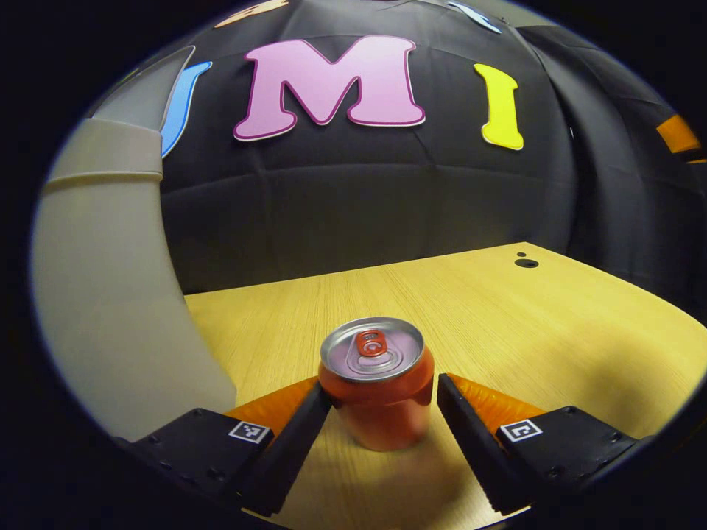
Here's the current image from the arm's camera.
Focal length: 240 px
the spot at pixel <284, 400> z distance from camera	0.106 metres
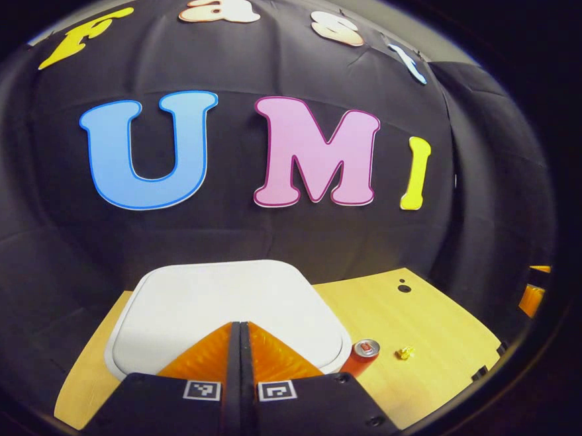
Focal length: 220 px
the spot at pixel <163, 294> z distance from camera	0.189 metres
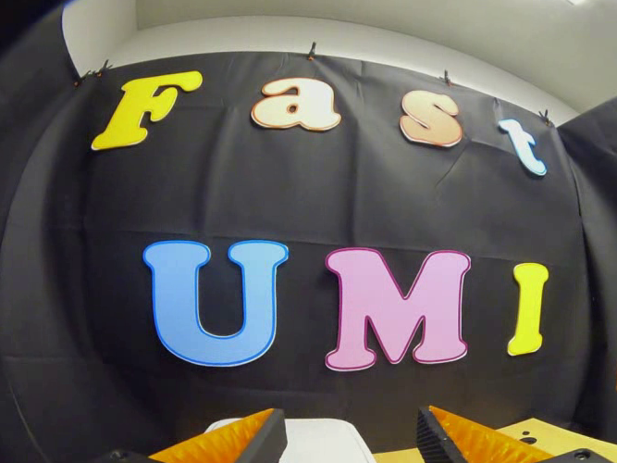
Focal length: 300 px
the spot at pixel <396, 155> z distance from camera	0.720 metres
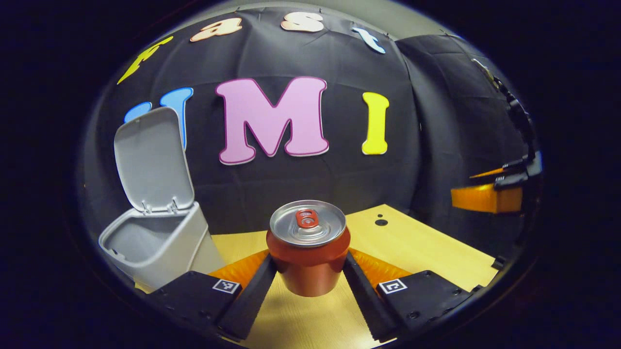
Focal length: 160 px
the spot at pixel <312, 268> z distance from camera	0.089 metres
